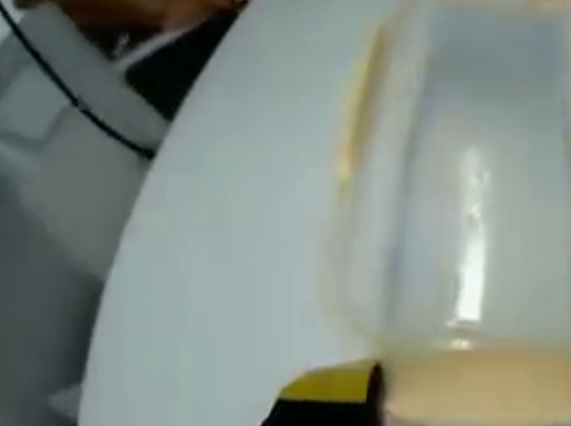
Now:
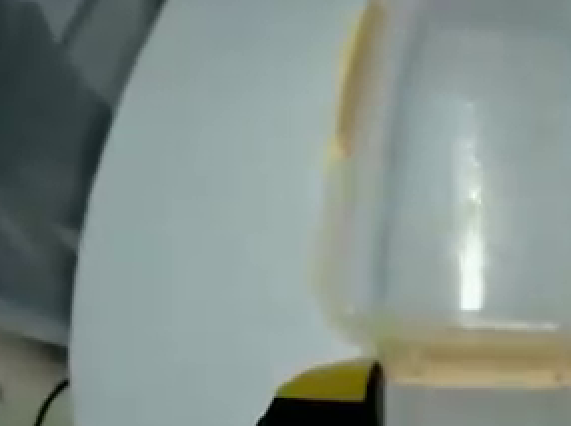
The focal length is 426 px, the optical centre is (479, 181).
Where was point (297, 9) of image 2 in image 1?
[241, 419]
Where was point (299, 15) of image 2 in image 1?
out of view
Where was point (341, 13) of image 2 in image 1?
out of view
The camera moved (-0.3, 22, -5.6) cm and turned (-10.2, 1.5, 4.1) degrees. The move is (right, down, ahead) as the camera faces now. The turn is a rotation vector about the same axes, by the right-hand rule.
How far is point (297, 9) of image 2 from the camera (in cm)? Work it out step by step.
Same point in image 1: (241, 419)
Lens distortion: too large to triangulate
Depth ≈ 25.0 cm
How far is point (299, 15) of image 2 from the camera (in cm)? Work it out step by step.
Same point in image 1: out of view, so can't triangulate
Depth ≈ 24.8 cm
